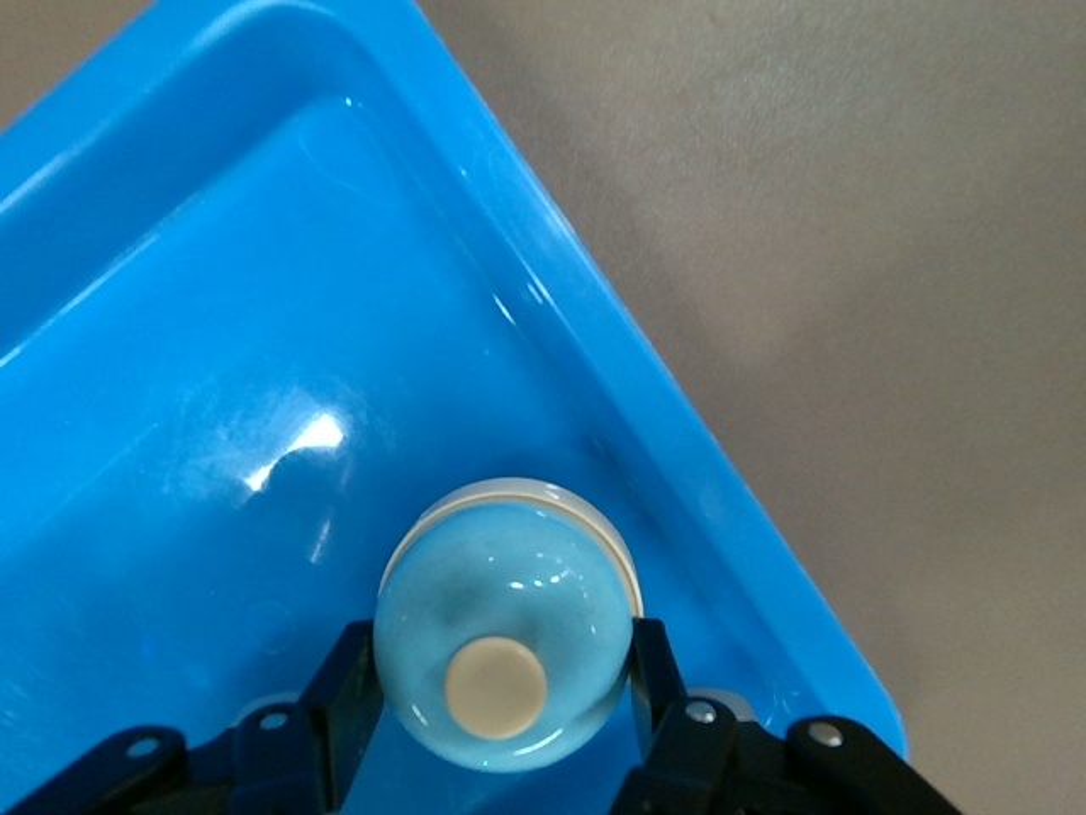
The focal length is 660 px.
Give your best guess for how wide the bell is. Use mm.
54mm
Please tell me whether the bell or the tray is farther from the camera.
the tray
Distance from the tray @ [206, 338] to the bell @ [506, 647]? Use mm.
125mm
